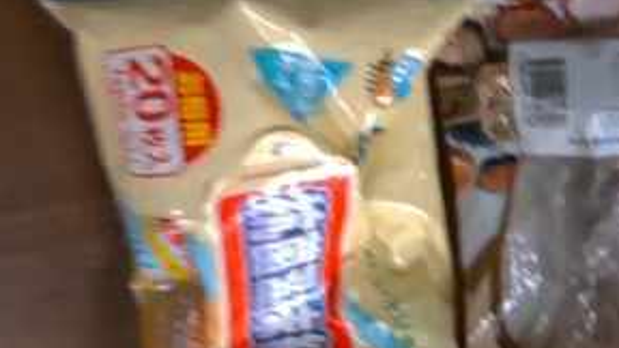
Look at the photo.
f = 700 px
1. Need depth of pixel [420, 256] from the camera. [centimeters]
24.0 centimeters
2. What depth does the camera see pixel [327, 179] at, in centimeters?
21.6 centimeters
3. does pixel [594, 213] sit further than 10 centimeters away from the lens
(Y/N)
Y
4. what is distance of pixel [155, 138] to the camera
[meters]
0.213 meters
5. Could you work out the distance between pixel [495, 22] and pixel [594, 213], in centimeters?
7.3 centimeters
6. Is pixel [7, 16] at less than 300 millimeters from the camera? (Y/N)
Y
